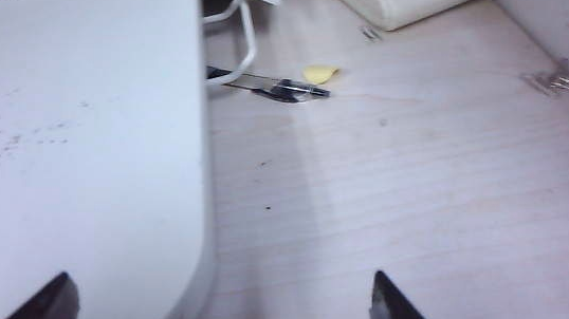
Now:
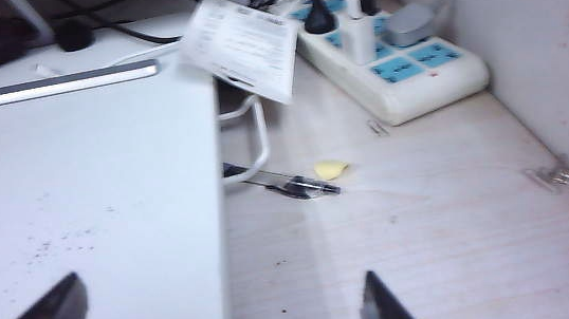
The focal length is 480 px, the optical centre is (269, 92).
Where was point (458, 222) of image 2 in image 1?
[450, 125]
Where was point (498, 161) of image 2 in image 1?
[496, 66]
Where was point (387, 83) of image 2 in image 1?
out of view
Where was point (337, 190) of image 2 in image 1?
[327, 94]
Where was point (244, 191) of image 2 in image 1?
[229, 95]
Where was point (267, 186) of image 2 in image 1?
[253, 90]
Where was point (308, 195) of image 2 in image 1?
[296, 99]
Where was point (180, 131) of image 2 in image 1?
[160, 28]
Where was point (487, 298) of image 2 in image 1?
[476, 197]
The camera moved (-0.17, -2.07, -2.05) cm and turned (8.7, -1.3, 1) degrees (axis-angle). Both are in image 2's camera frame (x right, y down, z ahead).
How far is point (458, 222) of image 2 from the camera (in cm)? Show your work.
In image 1: (450, 125)
Lens distortion: small
Without the rotation = (450, 125) rotated by (-8.7, 1.3, -1) degrees = (468, 197)
Shift in y = 197 - 222 = -25 px
Pixels from centre = 197 - 92 = 105 px
Depth = (focal length · move down - pixels from centre · move ahead) / shift = (480 · (-2.07) - 105 · (-2.05)) / (-25) = (-993.6 - (-215.25)) / (-25) = -778.35 / (-25) = 31.1 cm
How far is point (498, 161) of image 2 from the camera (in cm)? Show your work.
In image 1: (496, 66)
Lens distortion: small
Without the rotation = (496, 66) rotated by (-8.7, 1.3, -1) degrees = (510, 135)
Shift in y = 135 - 161 = -26 px
Pixels from centre = 135 - 92 = 43 px
Depth = (focal length · move down - pixels from centre · move ahead) / shift = (480 · (-2.07) - 43 · (-2.05)) / (-26) = (-993.6 - (-88.15)) / (-26) = -905.45 / (-26) = 34.8 cm
